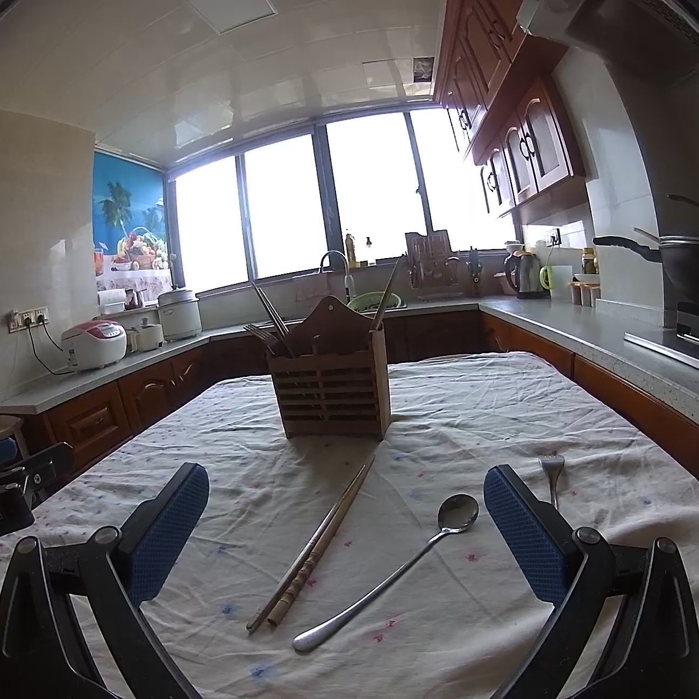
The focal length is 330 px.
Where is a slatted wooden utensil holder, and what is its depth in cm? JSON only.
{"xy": [326, 391], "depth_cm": 42.3}
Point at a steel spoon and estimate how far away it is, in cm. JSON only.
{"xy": [458, 513], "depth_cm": 23.8}
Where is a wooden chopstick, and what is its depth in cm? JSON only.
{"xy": [293, 569], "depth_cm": 21.4}
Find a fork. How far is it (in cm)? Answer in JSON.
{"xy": [553, 464], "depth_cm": 26.6}
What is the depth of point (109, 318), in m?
1.576
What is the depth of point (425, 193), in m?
2.022
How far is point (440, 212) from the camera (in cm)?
204.5
